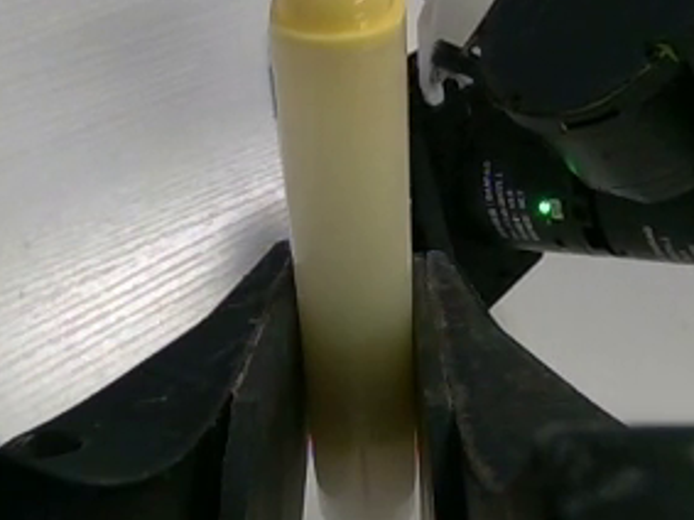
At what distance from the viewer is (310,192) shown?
10.3 cm

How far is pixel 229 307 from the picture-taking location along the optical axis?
0.114 m

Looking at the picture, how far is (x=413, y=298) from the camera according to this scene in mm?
119

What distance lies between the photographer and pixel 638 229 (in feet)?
0.957

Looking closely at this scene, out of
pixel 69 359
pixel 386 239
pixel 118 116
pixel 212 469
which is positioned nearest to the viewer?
pixel 212 469

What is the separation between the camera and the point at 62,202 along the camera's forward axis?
1.368 feet

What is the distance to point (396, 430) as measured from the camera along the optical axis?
0.262 ft

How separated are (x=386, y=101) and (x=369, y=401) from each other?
38 millimetres

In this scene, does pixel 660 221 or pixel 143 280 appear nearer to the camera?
pixel 660 221

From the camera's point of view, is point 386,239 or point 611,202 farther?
point 611,202

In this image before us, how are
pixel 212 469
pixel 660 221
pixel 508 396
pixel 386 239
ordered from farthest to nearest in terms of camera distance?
pixel 660 221 > pixel 386 239 > pixel 508 396 > pixel 212 469

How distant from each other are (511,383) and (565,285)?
0.393 metres

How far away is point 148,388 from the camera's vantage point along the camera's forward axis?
93 mm

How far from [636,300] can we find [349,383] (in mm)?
395

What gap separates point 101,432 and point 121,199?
0.356 m

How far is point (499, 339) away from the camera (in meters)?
0.102

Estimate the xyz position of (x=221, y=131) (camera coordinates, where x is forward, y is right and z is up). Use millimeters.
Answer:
(452, -59, 61)

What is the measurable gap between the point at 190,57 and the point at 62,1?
65mm

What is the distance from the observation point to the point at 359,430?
0.118 m

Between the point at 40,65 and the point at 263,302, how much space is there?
1.182ft

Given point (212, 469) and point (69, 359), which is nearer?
point (212, 469)

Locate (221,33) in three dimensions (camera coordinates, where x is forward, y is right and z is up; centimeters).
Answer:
(47.3, -6.2, 11.3)

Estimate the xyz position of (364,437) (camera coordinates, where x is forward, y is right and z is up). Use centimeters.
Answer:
(11.8, 0.2, -2.1)
